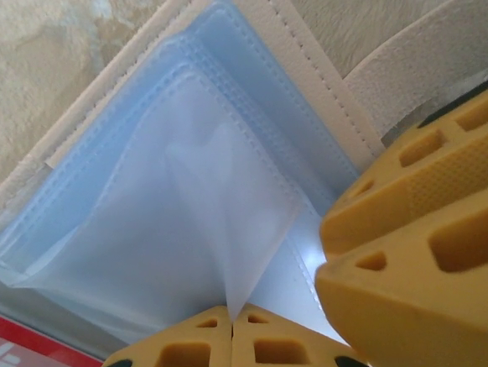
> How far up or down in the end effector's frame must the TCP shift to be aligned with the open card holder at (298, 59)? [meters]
up by 0.068 meters
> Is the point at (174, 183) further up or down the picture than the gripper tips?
up
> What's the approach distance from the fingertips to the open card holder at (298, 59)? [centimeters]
1.3 centimeters
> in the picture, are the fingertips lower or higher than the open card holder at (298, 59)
lower
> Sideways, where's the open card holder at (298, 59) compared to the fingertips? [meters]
right by 0.016 meters
